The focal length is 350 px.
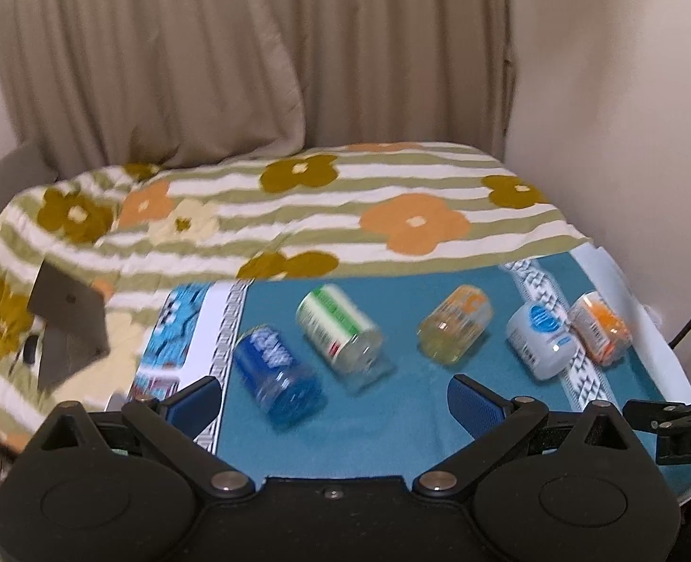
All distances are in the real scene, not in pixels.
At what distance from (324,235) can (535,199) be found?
66.3 centimetres

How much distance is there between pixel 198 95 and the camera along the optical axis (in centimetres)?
118.6

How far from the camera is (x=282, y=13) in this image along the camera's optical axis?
40.24 inches

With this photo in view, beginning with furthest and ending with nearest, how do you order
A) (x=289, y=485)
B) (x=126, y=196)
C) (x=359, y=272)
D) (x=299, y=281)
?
1. (x=126, y=196)
2. (x=359, y=272)
3. (x=299, y=281)
4. (x=289, y=485)

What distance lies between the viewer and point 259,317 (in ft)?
1.49

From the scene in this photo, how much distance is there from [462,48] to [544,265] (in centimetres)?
118.5

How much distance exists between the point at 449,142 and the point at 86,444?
1546mm

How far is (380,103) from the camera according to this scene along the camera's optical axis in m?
1.36

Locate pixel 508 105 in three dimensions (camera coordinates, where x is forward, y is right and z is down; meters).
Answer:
(1.270, 0.703, -0.761)

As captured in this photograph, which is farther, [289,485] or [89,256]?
[89,256]

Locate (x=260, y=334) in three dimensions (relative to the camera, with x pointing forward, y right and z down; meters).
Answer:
(0.352, -0.086, 0.054)

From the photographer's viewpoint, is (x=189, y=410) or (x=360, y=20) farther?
(x=360, y=20)

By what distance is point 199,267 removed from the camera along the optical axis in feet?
2.76

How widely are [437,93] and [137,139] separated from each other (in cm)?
133.0

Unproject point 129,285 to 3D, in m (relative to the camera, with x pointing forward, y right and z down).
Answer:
(0.823, -0.579, 0.005)

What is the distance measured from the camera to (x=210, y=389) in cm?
12.7

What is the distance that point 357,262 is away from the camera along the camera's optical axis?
81.9 centimetres

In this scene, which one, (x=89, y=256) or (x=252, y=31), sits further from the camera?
(x=252, y=31)

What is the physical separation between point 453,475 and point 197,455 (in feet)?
0.18

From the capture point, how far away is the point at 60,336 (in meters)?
0.67

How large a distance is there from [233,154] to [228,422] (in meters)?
1.30

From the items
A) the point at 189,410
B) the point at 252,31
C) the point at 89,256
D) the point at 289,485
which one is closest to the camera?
the point at 289,485

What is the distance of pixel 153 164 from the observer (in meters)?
1.43
